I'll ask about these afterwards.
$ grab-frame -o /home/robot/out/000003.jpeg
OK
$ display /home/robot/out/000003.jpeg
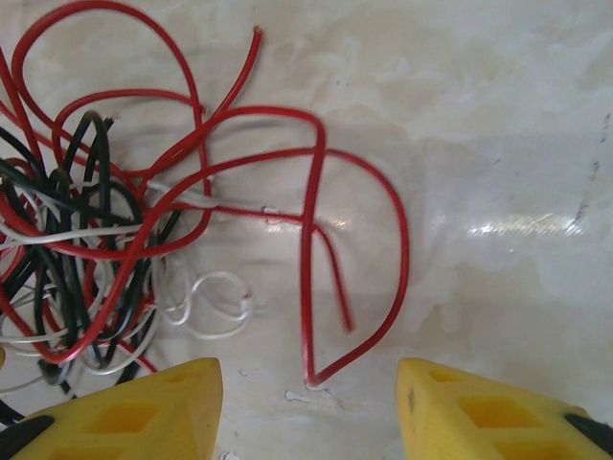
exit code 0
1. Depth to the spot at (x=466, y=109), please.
140mm
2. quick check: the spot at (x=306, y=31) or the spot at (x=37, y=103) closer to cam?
The spot at (x=306, y=31)
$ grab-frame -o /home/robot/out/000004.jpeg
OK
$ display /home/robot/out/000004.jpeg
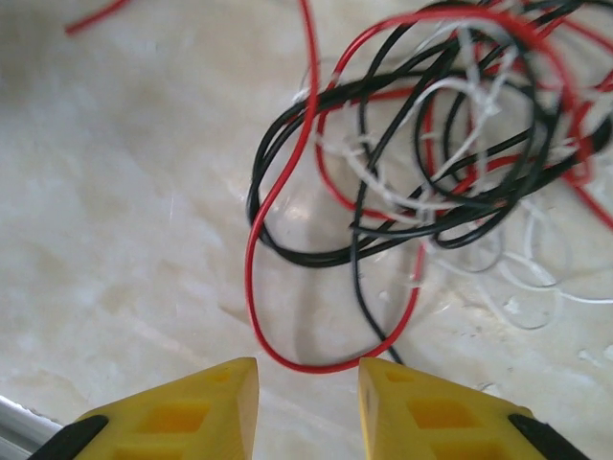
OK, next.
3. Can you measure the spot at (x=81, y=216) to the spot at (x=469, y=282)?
176mm
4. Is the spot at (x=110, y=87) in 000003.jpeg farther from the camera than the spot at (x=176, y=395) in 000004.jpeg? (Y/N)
Y
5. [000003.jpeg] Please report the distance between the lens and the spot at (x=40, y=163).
154mm
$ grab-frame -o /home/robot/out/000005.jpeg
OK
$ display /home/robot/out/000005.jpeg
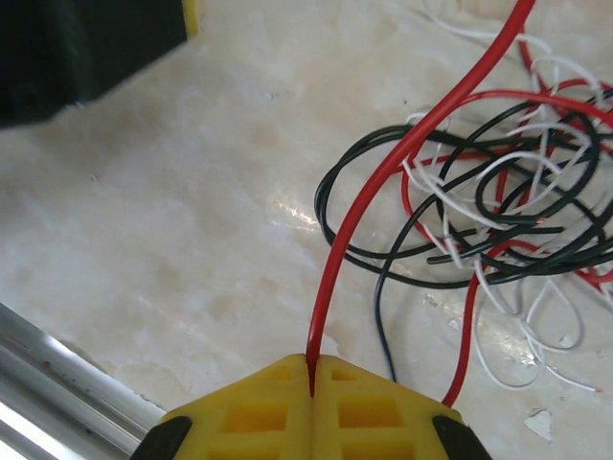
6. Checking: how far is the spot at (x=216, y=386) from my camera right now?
198mm
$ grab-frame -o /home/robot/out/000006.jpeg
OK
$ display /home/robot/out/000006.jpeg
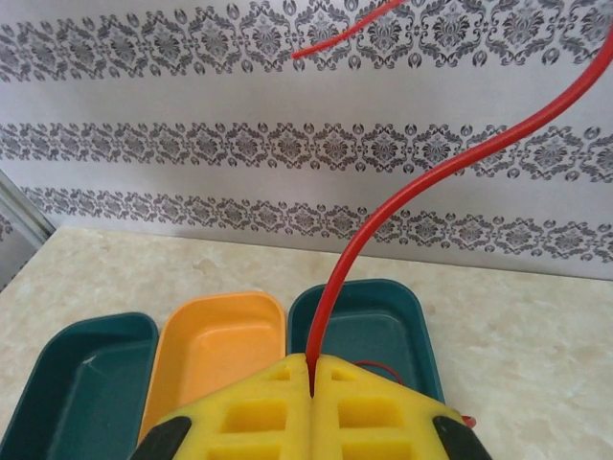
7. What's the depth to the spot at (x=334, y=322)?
529mm
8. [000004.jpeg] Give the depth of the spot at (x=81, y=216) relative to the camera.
170mm
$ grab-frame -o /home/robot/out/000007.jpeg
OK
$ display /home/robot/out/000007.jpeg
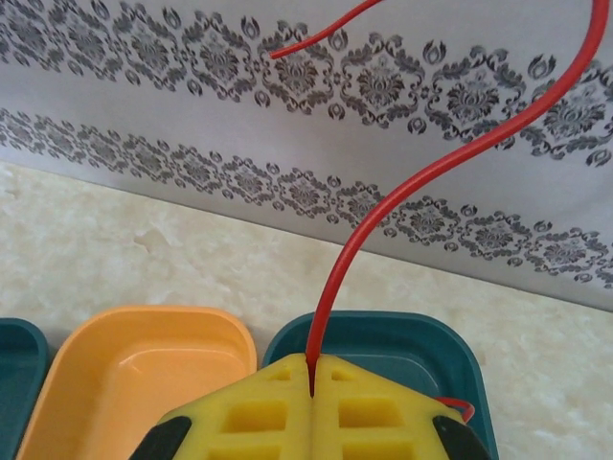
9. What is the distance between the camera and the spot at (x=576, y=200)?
277mm
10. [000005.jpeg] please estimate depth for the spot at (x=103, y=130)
207mm
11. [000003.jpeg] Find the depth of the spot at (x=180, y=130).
166mm
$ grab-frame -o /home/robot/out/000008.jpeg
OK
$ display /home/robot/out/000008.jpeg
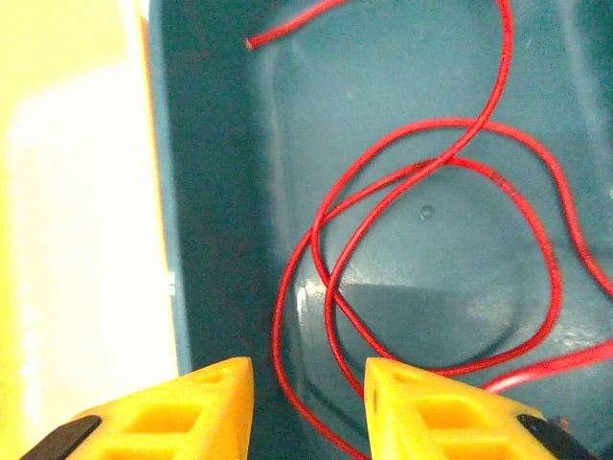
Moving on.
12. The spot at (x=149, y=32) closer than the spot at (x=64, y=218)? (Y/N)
Y
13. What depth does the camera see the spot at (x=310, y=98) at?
176mm
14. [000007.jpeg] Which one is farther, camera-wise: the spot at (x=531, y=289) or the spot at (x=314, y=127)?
The spot at (x=531, y=289)
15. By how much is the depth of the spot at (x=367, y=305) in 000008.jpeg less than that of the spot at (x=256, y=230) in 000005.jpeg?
37mm
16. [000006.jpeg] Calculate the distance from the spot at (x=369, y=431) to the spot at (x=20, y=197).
866mm
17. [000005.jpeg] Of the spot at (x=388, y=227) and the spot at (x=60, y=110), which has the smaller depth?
The spot at (x=60, y=110)
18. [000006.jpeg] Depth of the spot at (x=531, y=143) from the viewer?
402mm
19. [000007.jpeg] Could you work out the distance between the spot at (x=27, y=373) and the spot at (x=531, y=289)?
497mm
